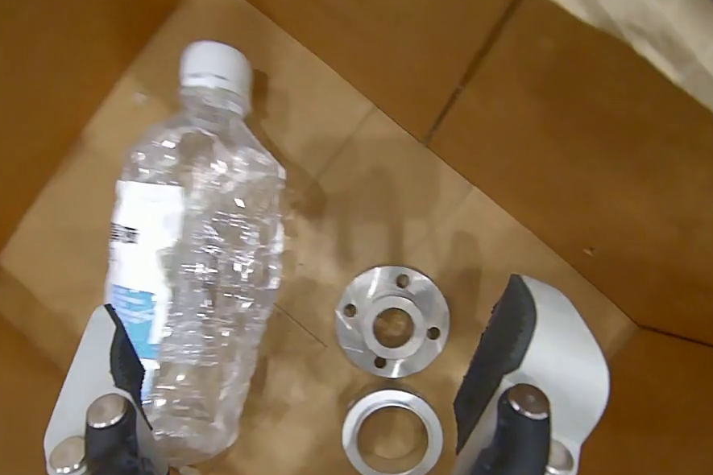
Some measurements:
Prompt: For a two-finger grasp, how wide is the round metal fitting at pixel (404, 291)? Measure in metres.
Response: 0.058 m

